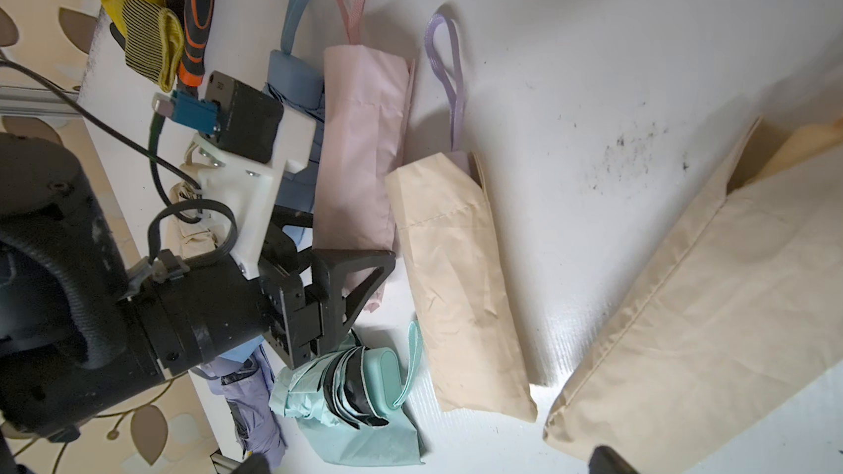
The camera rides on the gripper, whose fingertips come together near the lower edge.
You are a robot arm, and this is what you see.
three-part fingertip move to the lilac handle seen at (457,92) (millimetres): 21 to the right; 95 up; 175 forward
